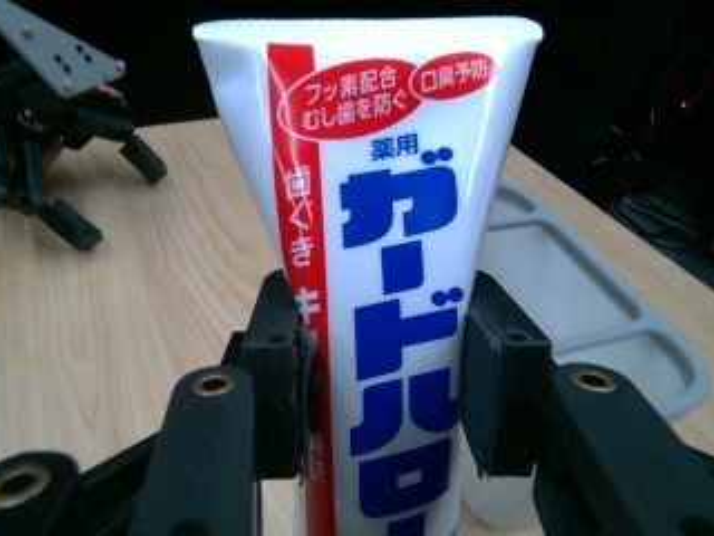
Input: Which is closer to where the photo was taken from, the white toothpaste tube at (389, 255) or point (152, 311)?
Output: the white toothpaste tube at (389, 255)
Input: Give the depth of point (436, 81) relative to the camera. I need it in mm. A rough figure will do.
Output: 72 mm
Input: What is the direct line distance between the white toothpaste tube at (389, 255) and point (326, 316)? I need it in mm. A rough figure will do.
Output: 15 mm
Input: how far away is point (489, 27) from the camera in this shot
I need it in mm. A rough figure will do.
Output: 72 mm
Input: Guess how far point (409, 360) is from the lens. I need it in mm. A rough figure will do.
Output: 86 mm
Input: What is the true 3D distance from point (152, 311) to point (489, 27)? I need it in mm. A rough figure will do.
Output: 296 mm
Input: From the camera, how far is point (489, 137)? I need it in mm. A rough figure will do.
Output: 77 mm
